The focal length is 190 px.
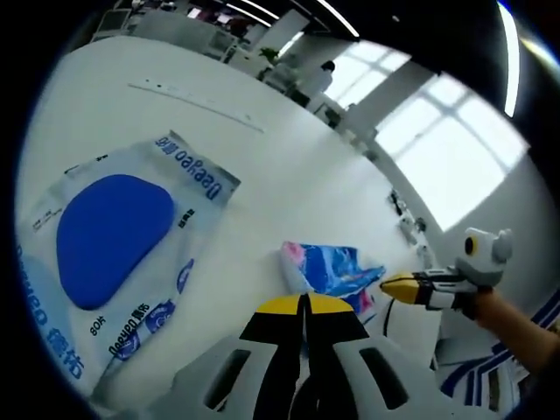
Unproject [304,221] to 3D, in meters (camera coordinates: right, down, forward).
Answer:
(0.008, 0.008, 0.242)

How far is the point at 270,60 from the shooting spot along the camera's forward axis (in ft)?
7.748

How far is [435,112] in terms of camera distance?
1.675 meters

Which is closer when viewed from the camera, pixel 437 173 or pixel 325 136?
pixel 325 136

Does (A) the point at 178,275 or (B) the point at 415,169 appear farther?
(B) the point at 415,169

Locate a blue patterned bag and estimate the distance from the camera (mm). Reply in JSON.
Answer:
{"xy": [328, 269], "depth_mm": 188}

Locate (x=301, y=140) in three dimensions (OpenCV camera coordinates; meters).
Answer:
(0.007, -0.198, 0.459)

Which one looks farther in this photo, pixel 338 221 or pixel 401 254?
pixel 401 254

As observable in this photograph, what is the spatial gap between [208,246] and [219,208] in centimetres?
3.5

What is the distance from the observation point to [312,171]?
370 mm

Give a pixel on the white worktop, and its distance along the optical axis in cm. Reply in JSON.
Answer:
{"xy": [289, 175], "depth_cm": 29.1}

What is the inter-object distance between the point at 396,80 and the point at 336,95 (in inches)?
46.45

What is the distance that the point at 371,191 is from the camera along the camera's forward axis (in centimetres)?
67.1

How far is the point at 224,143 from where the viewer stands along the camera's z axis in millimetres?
226

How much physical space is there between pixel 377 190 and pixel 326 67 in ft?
8.529

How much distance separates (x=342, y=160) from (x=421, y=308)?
54.9 centimetres

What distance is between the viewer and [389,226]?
556 millimetres

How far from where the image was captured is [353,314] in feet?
0.258

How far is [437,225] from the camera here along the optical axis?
1.670 metres
